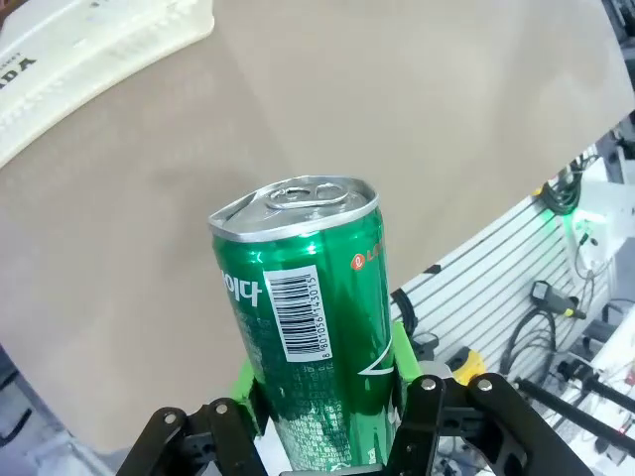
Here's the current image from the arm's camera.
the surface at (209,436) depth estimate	9.4 centimeters
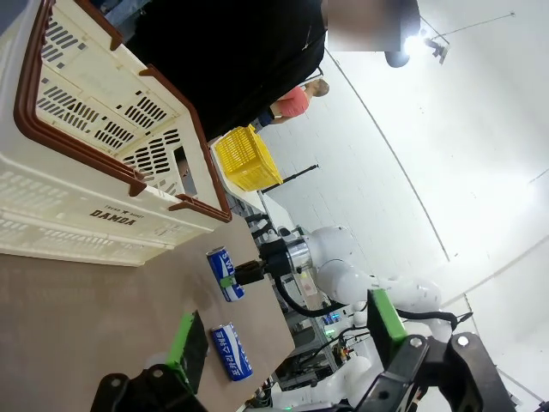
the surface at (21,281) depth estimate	30.3 centimeters
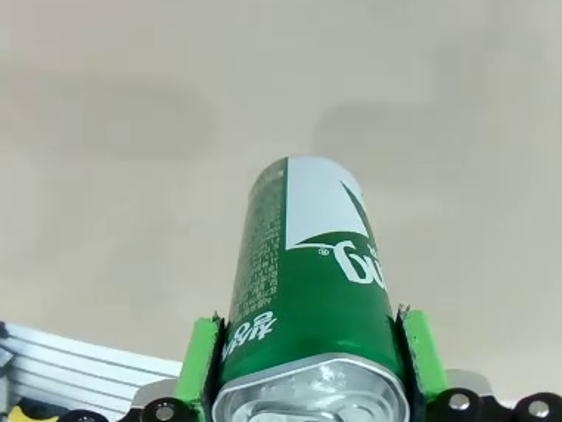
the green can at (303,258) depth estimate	14.6 centimeters
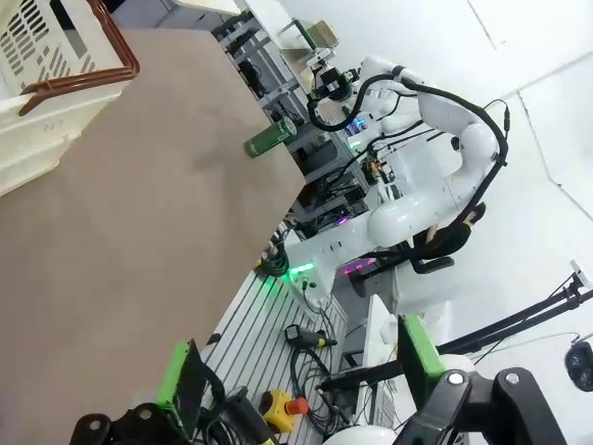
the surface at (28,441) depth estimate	26.2 centimeters
